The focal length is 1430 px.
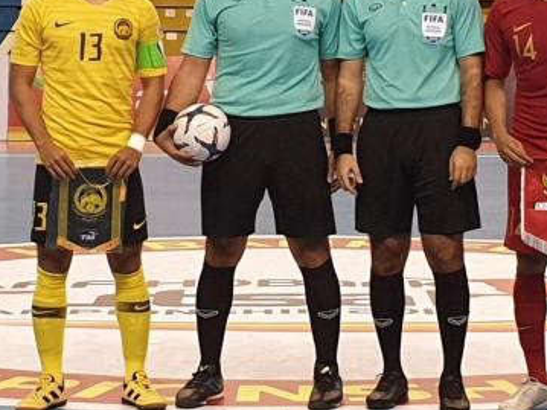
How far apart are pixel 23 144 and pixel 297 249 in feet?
44.9

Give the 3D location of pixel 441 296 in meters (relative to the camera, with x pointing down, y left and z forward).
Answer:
(0.37, -0.68, 5.77)

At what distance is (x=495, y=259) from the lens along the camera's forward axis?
9407mm

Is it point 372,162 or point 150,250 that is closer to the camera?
point 372,162

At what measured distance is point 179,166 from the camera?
53.6 feet

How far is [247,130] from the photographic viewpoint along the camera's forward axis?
568 cm

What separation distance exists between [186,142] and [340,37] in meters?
0.77

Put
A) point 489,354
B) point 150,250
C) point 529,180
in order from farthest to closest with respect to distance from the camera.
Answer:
point 150,250
point 489,354
point 529,180

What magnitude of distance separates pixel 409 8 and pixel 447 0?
15 centimetres

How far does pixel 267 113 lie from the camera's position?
5.67 m

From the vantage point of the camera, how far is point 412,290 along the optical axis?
8.16 meters

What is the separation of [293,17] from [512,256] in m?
4.28

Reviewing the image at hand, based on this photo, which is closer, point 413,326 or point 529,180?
point 529,180

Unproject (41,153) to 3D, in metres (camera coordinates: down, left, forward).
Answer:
(-0.20, 0.90, 5.56)

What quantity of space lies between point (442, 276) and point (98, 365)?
1665mm

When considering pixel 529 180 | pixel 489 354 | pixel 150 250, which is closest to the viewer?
pixel 529 180

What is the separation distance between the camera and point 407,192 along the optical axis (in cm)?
568

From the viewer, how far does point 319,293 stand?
19.2 ft

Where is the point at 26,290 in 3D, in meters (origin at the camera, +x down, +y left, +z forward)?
(0.48, 1.40, 8.17)

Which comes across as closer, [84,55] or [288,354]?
[84,55]

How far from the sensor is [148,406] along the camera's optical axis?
18.4 feet

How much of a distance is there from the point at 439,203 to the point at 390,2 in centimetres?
82

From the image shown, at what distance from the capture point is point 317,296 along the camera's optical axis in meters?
5.86
